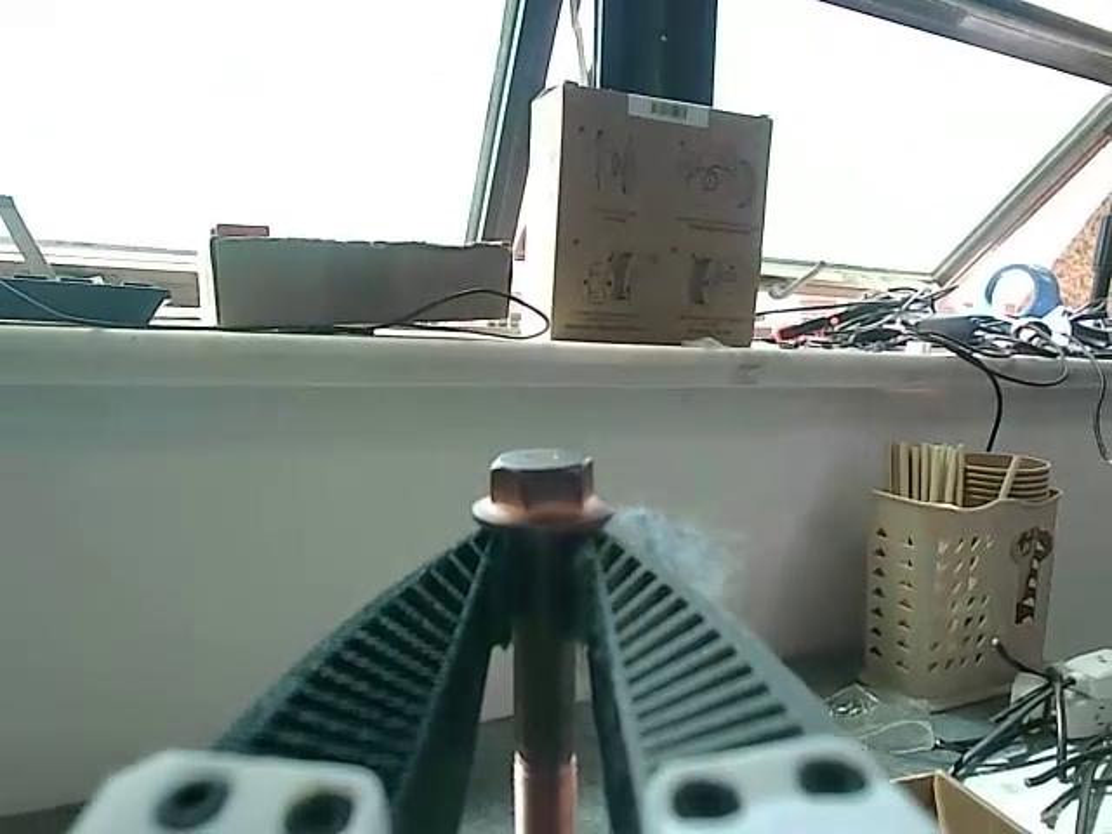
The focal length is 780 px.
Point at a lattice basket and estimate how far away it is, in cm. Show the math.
Location: (959, 574)
Opposite edges: (955, 703), (964, 507)
Size in the image = √((964 - 955)² + (703 - 507)²) = 196 px
Physical size ≈ 15.3 cm
Distance from the camera = focal length · physical size / size in the image = 780 · 15.3 / 196 = 60.9 cm
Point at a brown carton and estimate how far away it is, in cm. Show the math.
Location: (643, 216)
Opposite edges: (523, 207), (761, 230)
Size in the image = √((761 - 523)² + (230 - 207)²) = 239 px
Physical size ≈ 20.0 cm
Distance from the camera = focal length · physical size / size in the image = 780 · 20.0 / 239 = 65.3 cm
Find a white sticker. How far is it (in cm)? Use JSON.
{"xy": [650, 108], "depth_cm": 59.9}
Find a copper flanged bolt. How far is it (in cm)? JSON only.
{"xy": [542, 487], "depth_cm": 11.6}
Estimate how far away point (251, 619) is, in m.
0.468
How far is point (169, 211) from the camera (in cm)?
84.8
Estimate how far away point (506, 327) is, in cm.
50.2
